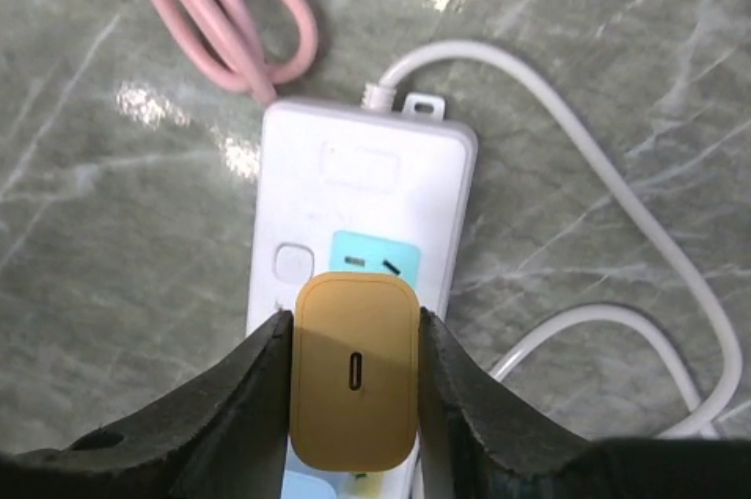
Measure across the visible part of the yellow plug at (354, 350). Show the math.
Real span ≈ 4.2 cm
Edges: (352, 469), (356, 273)
Span in the image = √((356 − 352)² + (469 − 273)²) = 196 px
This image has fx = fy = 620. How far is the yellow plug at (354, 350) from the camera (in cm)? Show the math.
Distance from the camera = focal length × real span / span in the image = 620 × 4.2 / 196 = 13.3 cm
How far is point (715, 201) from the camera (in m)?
0.234
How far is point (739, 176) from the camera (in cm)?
22.9
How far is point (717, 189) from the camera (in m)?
0.232
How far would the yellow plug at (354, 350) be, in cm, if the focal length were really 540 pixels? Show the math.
Distance from the camera = focal length × real span / span in the image = 540 × 4.2 / 196 = 11.6 cm
